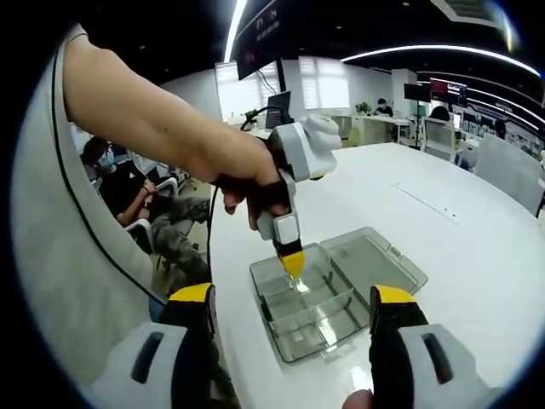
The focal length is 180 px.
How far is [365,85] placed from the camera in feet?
13.874

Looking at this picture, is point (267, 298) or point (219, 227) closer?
point (267, 298)

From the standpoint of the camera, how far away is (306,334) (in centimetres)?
19.8

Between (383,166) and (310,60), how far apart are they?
4.817 metres

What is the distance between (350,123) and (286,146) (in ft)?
15.040

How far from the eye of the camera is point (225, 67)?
10.379ft

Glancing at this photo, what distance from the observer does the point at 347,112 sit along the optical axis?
4.575 meters

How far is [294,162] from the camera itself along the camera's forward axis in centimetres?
17.5

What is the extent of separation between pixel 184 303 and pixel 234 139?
14.3 centimetres

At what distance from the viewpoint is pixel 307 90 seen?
4.041 m

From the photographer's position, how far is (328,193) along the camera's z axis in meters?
0.523

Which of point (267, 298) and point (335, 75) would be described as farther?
point (335, 75)

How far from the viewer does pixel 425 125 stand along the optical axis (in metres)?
1.499

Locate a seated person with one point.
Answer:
(111,183)

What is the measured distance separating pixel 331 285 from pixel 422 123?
2293 millimetres

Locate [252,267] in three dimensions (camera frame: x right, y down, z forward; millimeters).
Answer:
(-53, 94, 262)

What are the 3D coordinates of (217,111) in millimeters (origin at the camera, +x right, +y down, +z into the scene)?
(-1658, -2300, 3627)

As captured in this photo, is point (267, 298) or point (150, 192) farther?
point (150, 192)

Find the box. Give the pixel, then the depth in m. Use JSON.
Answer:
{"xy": [336, 328], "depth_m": 0.199}
